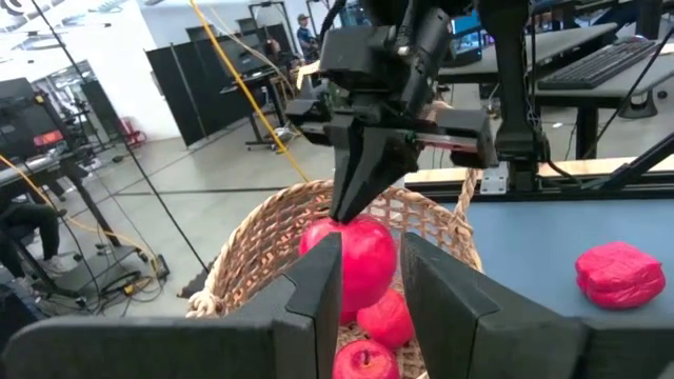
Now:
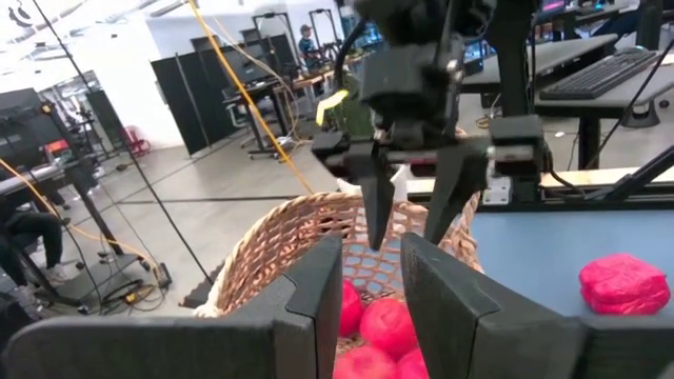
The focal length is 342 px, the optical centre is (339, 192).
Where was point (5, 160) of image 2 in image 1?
[0, 151]
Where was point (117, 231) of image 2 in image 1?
[114, 222]
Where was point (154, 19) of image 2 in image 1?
[149, 8]
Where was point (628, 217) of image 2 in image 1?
[624, 206]
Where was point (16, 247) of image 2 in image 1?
[12, 239]
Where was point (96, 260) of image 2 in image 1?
[93, 252]
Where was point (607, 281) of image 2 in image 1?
[603, 269]
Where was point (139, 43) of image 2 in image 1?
[134, 32]
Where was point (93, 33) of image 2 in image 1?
[86, 22]
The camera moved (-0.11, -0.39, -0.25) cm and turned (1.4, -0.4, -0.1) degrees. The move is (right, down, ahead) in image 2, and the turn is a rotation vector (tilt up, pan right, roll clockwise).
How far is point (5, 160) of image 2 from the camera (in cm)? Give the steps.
In image 1: (0, 151)
Lens distortion: small
Corrected for the turn = (0, 151) rotated by (-1.4, 0.4, 0.1) degrees = (6, 159)
Shift in x = 6 - 5 = 1 px, too small to triangulate
Depth by eye ~ 199.3 cm
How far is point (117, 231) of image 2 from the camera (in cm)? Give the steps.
In image 1: (114, 222)
Lens distortion: small
Corrected for the turn = (114, 222) rotated by (-1.4, 0.4, 0.1) degrees = (117, 230)
Shift in y = 230 - 231 = -1 px, too small to triangulate
Depth by eye ~ 350.4 cm
